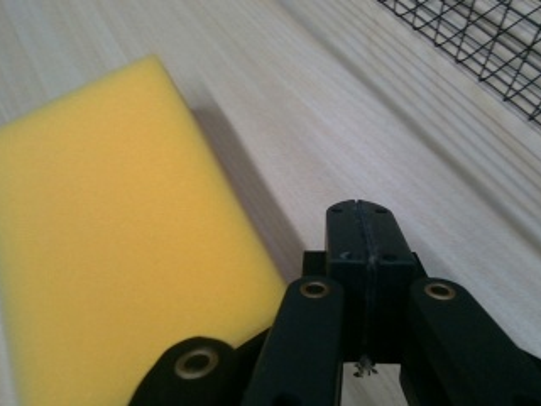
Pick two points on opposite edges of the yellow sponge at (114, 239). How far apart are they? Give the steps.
Real size ~ 6.9 cm
Opposite edges: (1, 296), (227, 184)
Size in pixels = sqrt((227 - 1)**2 + (296 - 184)**2) = 252 px
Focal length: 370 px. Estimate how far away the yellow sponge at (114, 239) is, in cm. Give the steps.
Depth = focal length * real size / size in pixels = 370 * 6.9 / 252 = 10.1 cm
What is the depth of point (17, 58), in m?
0.190
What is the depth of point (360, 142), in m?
0.145
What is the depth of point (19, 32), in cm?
19.9
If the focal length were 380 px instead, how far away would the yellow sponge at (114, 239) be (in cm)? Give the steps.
Depth = focal length * real size / size in pixels = 380 * 6.9 / 252 = 10.4 cm
